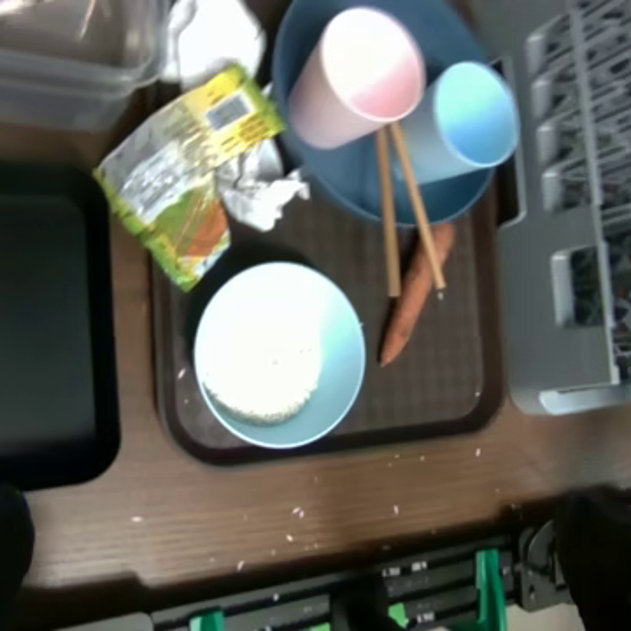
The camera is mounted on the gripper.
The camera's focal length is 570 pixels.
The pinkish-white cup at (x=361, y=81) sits 39 cm from the camera.
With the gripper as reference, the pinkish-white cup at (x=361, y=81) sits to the right.
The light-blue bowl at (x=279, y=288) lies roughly 31 cm from the fingertips.
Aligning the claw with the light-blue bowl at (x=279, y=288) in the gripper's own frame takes 1 cm left and 8 cm down.
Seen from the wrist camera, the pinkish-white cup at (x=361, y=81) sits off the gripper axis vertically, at 5 cm up.
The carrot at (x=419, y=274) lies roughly 37 cm from the fingertips.
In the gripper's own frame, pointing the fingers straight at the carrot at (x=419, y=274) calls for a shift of 10 cm right and 9 cm down.
